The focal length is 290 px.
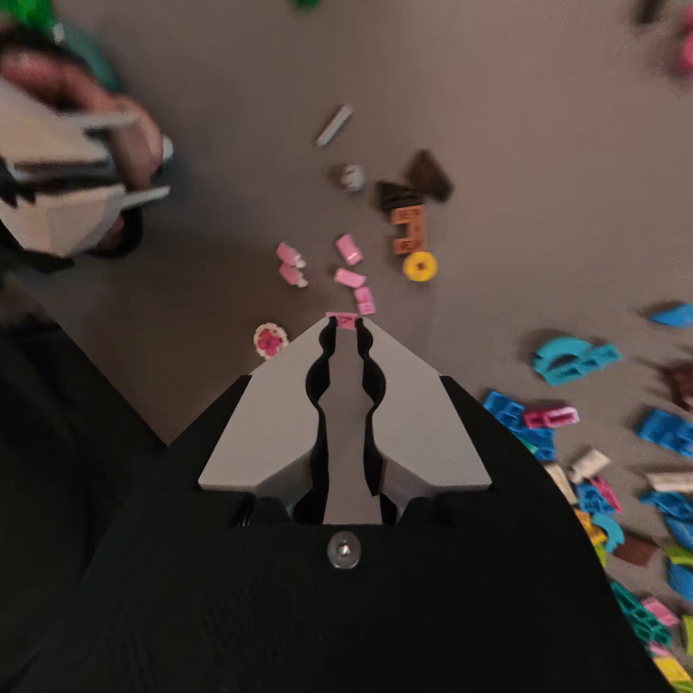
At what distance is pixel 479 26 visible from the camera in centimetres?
13.3

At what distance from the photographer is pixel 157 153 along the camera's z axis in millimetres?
177

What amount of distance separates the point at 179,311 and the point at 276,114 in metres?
0.165

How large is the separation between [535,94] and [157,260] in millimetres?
268

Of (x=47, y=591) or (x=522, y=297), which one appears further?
(x=47, y=591)

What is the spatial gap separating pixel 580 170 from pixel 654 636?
265mm

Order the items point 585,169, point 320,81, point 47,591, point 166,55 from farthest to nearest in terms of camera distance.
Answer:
point 47,591
point 166,55
point 320,81
point 585,169

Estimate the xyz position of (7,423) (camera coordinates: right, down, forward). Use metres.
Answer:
(-0.275, 0.062, 0.240)

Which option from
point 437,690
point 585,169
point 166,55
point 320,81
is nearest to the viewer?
point 437,690

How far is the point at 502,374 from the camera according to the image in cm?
17.0

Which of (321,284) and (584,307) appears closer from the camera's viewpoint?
(584,307)

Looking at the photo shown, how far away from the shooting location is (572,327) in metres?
0.151

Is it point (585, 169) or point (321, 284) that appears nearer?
point (585, 169)

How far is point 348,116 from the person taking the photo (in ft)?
0.527

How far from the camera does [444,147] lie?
0.151 m

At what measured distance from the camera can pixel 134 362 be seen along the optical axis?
286mm

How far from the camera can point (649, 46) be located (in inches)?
4.59

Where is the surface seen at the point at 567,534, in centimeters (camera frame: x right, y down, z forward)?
(4.2, 3.6, 5.6)

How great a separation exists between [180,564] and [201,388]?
0.238m

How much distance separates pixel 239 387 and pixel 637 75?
0.199 metres

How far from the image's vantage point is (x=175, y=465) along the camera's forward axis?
6.9 centimetres

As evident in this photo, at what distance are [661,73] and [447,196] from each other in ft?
0.289

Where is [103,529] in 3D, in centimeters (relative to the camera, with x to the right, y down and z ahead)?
(-21.6, 16.3, 26.3)
